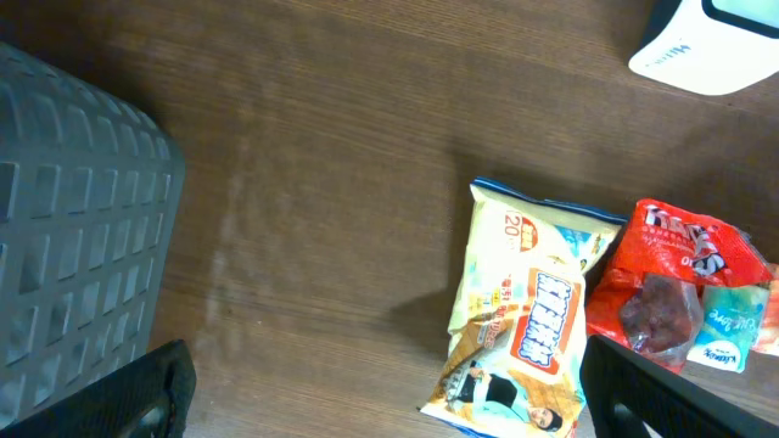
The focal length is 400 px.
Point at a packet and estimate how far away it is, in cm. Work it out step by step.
Location: (506, 393)
Edges: (455, 301), (584, 329)
Span in the image = √((584 - 455)² + (329 - 301)²) = 132 px
Physical span ≈ 10.4 cm
Distance from the camera = focal length × physical span / span in the image = 400 × 10.4 / 132 = 31.5 cm
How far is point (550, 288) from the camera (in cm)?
31.7
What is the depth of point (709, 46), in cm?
28.4
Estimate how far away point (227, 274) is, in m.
0.359
